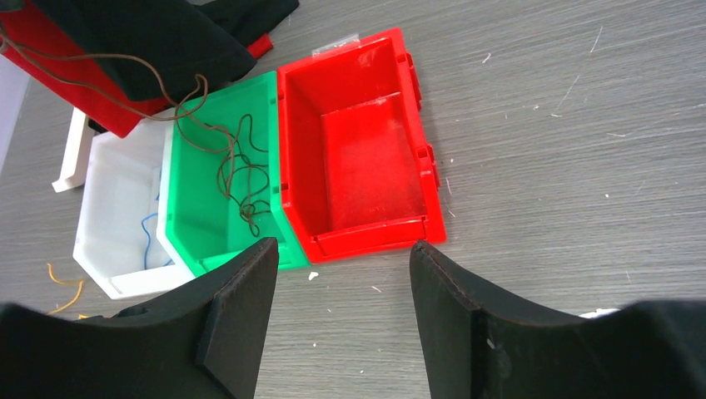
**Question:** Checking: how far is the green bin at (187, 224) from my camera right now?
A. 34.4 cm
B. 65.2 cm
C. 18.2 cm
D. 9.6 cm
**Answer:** A

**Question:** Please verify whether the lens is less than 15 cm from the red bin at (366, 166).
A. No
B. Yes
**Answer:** A

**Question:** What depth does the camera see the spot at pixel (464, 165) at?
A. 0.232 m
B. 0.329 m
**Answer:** B

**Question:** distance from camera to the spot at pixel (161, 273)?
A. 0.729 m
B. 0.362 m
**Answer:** B

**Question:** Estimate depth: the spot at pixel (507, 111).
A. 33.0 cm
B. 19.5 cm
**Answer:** A

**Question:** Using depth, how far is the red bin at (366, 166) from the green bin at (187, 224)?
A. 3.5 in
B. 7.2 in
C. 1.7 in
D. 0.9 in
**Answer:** B

